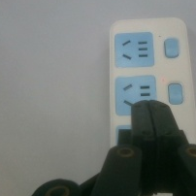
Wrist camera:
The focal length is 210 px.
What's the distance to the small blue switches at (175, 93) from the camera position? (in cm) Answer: Its depth is about 17.0 centimetres.
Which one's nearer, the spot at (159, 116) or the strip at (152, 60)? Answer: The spot at (159, 116) is in front.
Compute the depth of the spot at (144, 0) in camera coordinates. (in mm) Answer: Somewhere near 233 millimetres.
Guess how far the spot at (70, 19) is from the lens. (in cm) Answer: Close to 24.2 centimetres.
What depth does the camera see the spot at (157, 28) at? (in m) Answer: That's 0.189 metres.
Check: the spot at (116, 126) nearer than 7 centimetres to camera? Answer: nope
